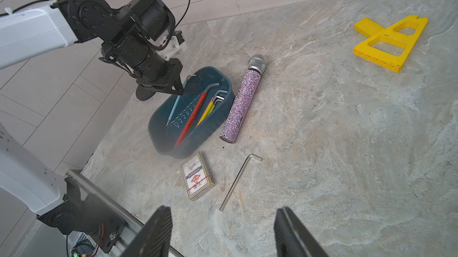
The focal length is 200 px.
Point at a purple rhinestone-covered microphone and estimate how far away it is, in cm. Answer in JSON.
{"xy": [257, 62], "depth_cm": 53.1}
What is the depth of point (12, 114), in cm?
59.9
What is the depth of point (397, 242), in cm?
27.0
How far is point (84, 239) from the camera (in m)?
0.508
